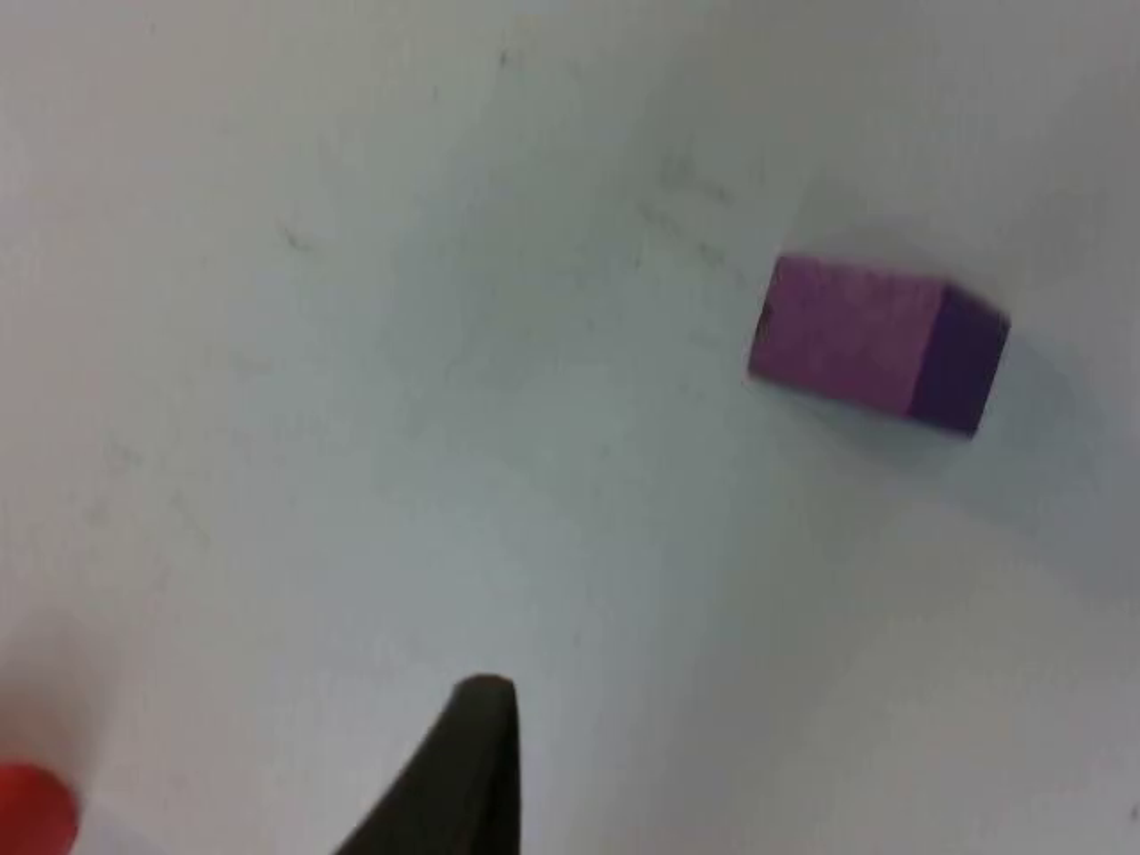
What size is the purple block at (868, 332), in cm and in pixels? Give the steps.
Actual size ≈ 5.7 cm
Opposite edges: (764, 304), (996, 368)
Apparent size = sqrt((996 - 764)^2 + (368 - 304)^2) = 241 px
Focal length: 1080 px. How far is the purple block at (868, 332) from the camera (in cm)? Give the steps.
Distance = focal length * actual size / apparent size = 1080 * 5.7 / 241 = 25.5 cm
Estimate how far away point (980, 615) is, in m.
0.274
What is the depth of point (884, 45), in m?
0.259
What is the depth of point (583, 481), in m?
0.264
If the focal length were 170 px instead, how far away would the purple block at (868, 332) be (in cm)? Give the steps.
Distance = focal length * actual size / apparent size = 170 * 5.7 / 241 = 4.0 cm
